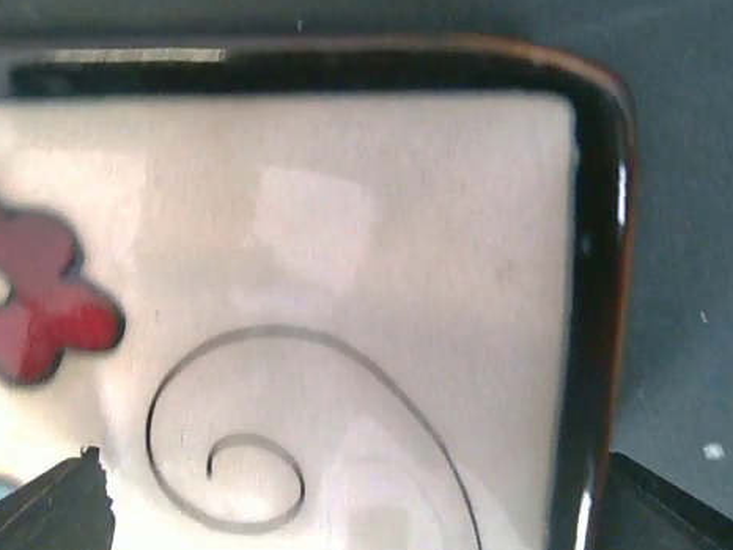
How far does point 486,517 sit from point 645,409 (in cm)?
2.9

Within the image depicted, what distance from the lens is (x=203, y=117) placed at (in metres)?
0.08

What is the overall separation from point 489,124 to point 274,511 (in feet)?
0.23

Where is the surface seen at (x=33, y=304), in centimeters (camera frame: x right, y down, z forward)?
(-5.0, 0.4, 8.9)

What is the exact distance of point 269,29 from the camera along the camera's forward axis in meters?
0.08

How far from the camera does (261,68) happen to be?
76mm

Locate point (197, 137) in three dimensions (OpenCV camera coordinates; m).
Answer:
(-0.022, -0.018, 0.078)

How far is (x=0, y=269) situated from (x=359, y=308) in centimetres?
5.3

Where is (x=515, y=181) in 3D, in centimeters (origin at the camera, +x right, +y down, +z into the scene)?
(1.8, -1.2, 7.7)

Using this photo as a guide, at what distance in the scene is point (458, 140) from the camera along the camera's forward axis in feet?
0.25

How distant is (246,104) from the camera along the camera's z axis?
0.252 ft

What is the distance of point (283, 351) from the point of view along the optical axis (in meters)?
0.09

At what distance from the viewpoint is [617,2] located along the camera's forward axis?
0.07 meters

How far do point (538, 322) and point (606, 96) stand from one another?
0.096 feet

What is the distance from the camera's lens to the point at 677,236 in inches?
3.36

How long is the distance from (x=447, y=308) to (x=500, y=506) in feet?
0.11

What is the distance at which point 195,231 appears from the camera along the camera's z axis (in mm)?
83
